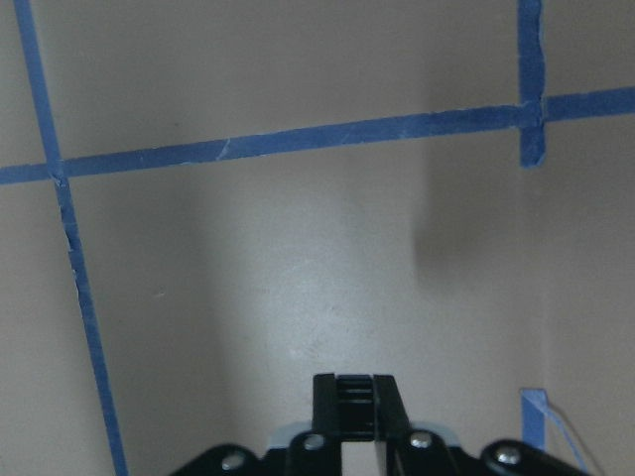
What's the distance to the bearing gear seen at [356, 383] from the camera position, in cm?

15.2 cm

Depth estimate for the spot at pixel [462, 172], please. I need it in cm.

20.0 cm

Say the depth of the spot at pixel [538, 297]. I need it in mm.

203 mm

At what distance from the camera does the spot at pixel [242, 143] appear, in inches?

8.8 in

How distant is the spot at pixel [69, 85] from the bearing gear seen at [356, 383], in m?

0.212 m

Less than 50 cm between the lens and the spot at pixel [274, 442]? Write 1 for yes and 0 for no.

1

